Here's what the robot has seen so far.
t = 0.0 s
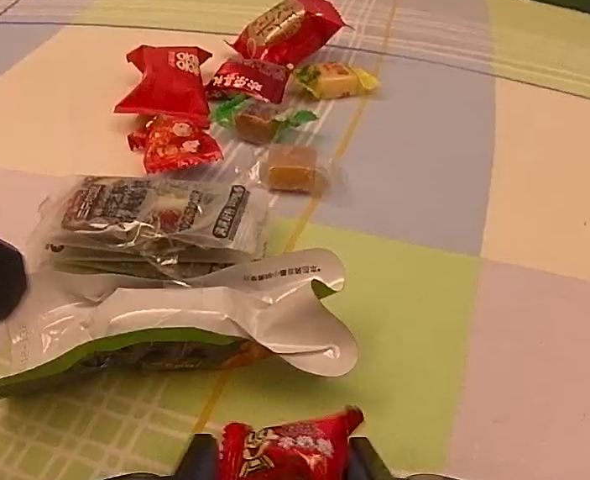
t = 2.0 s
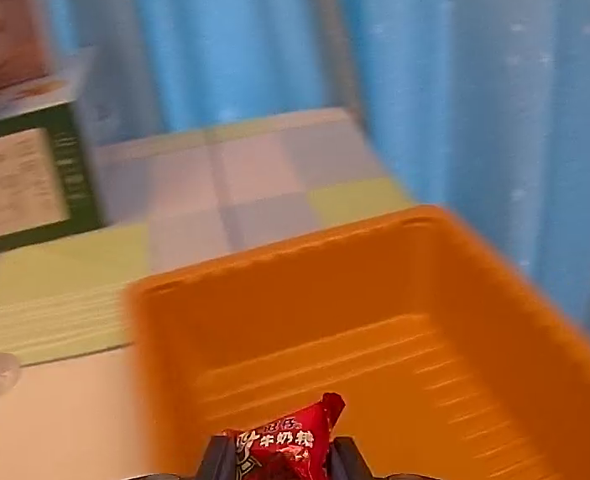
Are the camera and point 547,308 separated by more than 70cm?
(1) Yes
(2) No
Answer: 2
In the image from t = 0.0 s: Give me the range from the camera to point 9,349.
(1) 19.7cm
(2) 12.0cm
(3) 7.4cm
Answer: 1
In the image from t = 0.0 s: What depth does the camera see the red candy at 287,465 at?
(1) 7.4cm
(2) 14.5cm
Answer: 2
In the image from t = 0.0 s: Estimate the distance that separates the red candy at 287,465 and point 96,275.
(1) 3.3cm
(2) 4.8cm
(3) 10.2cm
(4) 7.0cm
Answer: 3
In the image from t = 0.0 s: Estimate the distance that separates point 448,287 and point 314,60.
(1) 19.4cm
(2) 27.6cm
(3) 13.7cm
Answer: 1
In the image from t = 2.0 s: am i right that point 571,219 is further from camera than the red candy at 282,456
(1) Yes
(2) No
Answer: 1
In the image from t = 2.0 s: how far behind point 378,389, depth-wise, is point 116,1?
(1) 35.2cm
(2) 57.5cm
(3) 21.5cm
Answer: 1
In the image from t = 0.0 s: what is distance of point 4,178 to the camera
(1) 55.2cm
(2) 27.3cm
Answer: 2
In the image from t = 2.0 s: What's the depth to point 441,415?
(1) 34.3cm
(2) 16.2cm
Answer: 1
